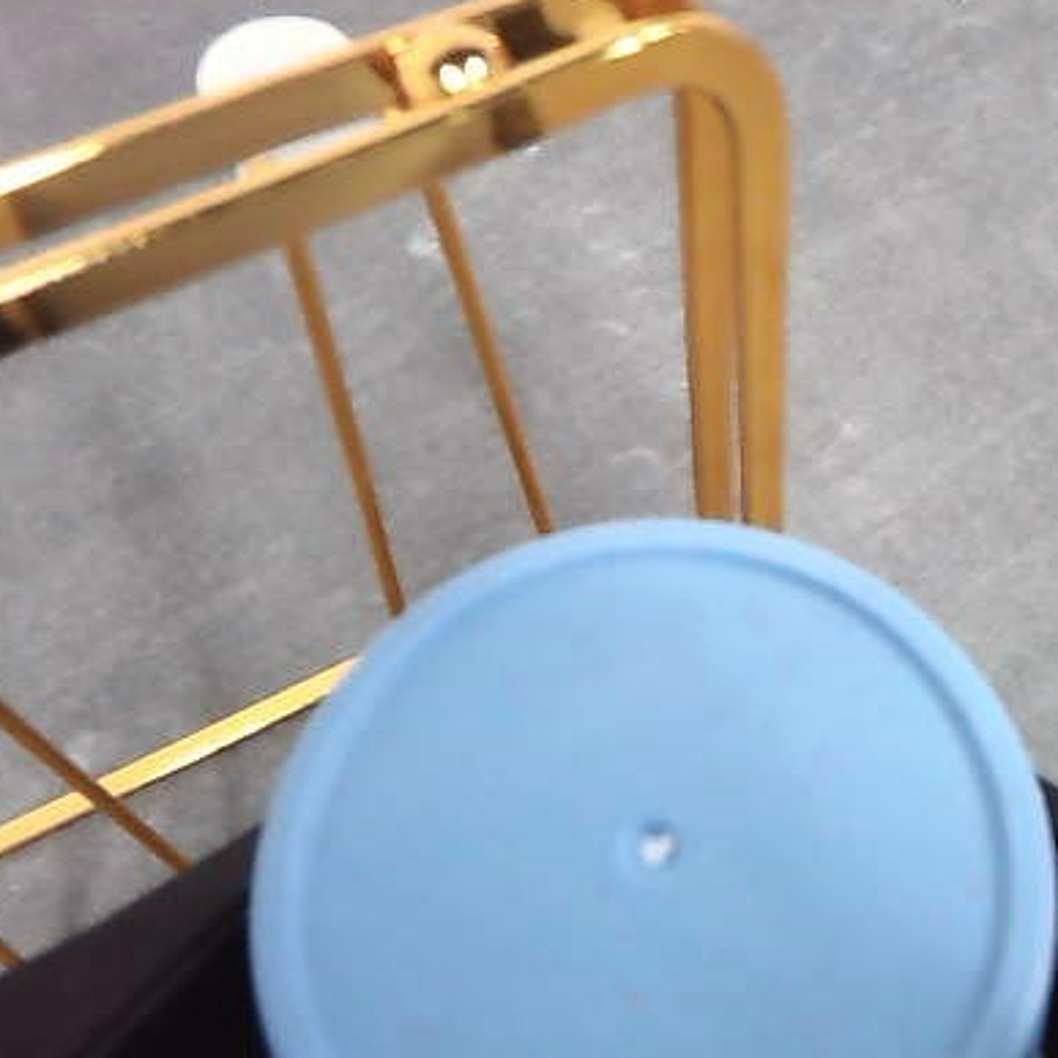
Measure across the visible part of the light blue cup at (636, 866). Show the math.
Actual span ≈ 5.6 cm
Edge pixels: (258, 866), (1051, 866)
Apparent span = 1051 - 258 = 793 px
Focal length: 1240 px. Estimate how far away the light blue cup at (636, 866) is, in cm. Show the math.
Distance = focal length × actual span / apparent span = 1240 × 5.6 / 793 = 8.8 cm
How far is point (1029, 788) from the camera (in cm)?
9.0
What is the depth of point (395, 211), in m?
0.350
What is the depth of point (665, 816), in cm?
9.0
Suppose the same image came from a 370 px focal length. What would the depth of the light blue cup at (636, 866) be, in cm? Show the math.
Distance = focal length × actual span / apparent span = 370 × 5.6 / 793 = 2.6 cm
